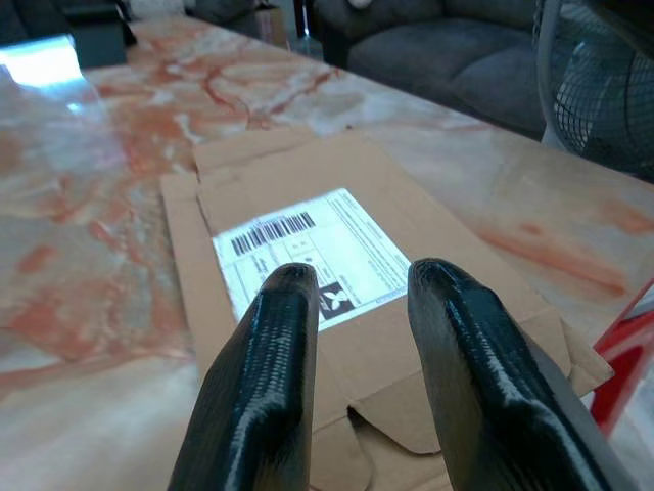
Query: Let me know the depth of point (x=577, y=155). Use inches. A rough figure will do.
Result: 15
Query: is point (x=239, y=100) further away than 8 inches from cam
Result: yes
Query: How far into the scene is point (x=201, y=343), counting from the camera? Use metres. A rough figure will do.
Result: 0.22
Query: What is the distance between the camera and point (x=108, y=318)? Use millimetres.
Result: 242
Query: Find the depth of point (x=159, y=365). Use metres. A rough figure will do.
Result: 0.22
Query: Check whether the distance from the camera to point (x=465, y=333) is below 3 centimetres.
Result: no
